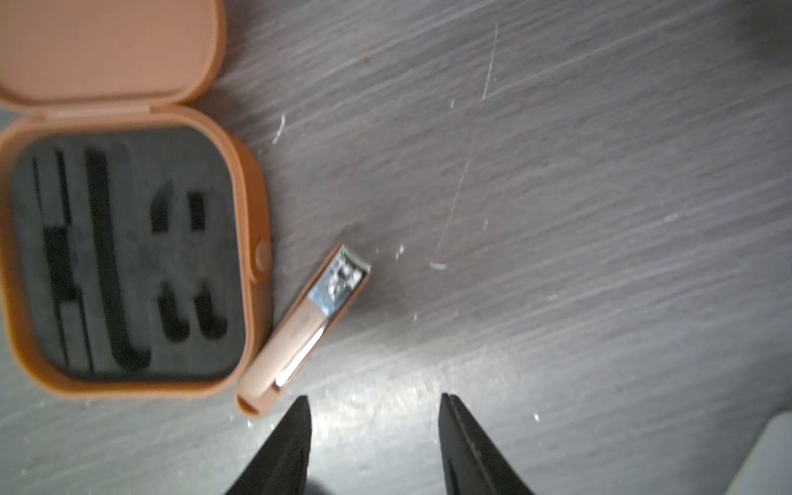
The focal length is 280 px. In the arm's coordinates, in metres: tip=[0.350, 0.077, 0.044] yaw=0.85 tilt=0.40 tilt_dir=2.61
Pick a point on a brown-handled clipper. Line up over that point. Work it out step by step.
Brown-handled clipper: at (339, 279)
Going straight down, the gripper lands at: (394, 361)
Gap right in the image ~ -0.023 m
Gap up in the image ~ 0.037 m
Image right, in the arm's axes = (cos(yaw), sin(yaw)) = (cos(0.85), sin(0.85)) = (0.660, 0.751)
Image up, in the arm's axes = (-sin(yaw), cos(yaw)) = (-0.751, 0.660)
Move = gap right * image right + gap up * image up = -0.023 * (0.660, 0.751) + 0.037 * (-0.751, 0.660) = (-0.043, 0.007) m
New position = tip + move = (0.350, 0.077) + (-0.043, 0.007) = (0.307, 0.084) m
Distance to move = sqrt((-0.043)**2 + 0.007**2) = 0.044 m
Lined up before moving (within 0.02 m)? 0.044 >= 0.02, so no
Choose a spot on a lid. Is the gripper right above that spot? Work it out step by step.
Lid: at (83, 52)
Going straight down, the gripper lands at: (394, 361)
Gap right in the image ~ -0.135 m
Gap up in the image ~ 0.128 m
Image right, in the arm's axes = (cos(yaw), sin(yaw)) = (cos(0.85), sin(0.85)) = (0.660, 0.751)
Image up, in the arm's axes = (-sin(yaw), cos(yaw)) = (-0.751, 0.660)
Move = gap right * image right + gap up * image up = -0.135 * (0.660, 0.751) + 0.128 * (-0.751, 0.660) = (-0.185, -0.017) m
New position = tip + move = (0.350, 0.077) + (-0.185, -0.017) = (0.165, 0.060) m
Distance to move = sqrt((-0.185)**2 + (-0.017)**2) = 0.186 m
Lined up (within 0.02 m)? 0.186 >= 0.02, so no
